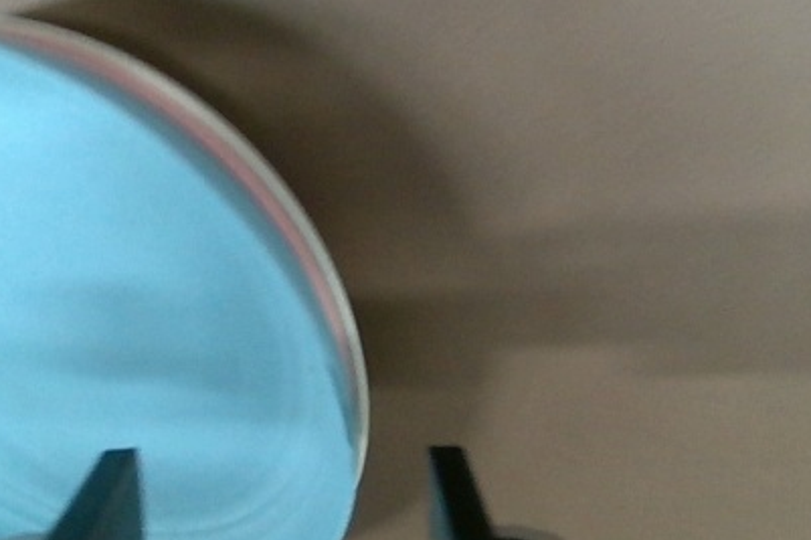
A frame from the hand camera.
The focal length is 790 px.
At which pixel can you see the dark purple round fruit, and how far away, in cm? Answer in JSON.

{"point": null, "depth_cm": null}

